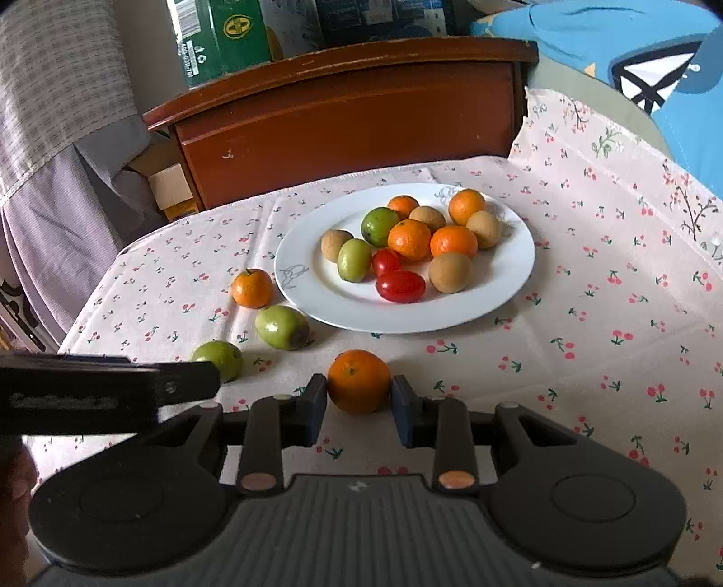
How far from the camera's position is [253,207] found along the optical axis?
0.39 m

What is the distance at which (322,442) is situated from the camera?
155 mm

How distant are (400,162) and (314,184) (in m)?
0.11

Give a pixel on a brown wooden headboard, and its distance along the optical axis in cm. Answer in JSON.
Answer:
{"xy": [343, 118], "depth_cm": 35.4}

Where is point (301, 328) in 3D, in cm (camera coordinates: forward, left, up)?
(20.2, 3.4, -1.5)

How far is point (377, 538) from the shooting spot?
4.3cm

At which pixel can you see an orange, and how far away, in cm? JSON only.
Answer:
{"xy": [359, 380], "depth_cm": 13.8}

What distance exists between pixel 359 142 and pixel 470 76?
0.16 m

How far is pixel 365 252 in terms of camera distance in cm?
23.3

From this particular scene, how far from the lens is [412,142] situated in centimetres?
37.8

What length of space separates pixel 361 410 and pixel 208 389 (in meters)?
0.07

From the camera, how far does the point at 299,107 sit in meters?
0.34

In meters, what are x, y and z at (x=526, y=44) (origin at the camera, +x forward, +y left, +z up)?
(0.271, -0.200, 0.307)

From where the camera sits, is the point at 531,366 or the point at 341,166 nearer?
the point at 531,366

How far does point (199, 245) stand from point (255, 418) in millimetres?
325

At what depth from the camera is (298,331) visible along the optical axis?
20.0 cm

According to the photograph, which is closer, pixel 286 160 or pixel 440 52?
pixel 440 52

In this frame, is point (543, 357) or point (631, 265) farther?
point (631, 265)

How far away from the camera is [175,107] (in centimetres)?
30.9

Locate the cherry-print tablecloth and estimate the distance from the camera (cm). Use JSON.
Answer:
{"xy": [587, 316], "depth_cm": 18.1}
